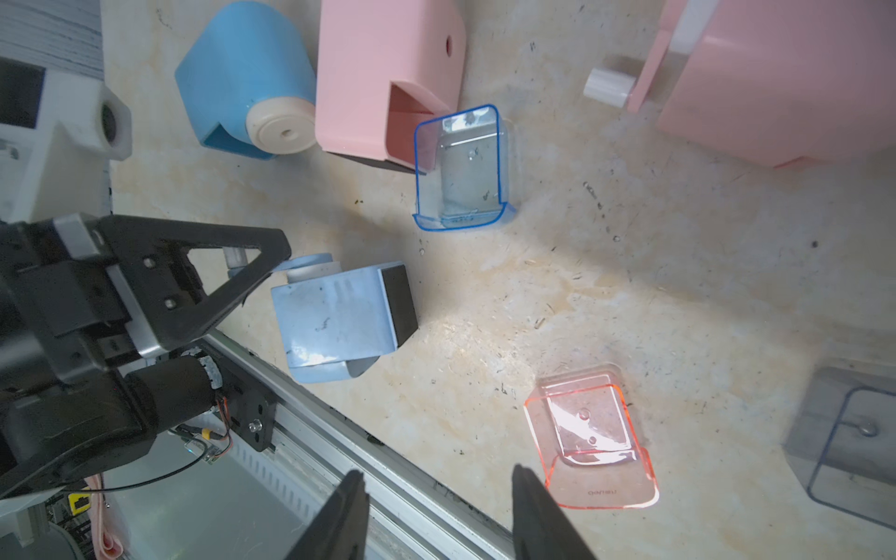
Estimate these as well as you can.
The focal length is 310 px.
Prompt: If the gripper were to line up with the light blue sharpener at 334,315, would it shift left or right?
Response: Left

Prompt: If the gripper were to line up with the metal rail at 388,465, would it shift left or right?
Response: Left

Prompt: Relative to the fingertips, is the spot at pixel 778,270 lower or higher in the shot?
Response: Higher

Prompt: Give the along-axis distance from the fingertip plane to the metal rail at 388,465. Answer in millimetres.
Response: 119 millimetres

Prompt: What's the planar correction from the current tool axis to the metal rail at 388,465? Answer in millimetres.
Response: 47 millimetres left, 153 millimetres down

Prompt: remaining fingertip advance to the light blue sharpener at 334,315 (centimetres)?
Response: 10.6 centimetres

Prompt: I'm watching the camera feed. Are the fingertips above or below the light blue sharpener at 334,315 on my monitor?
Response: Below

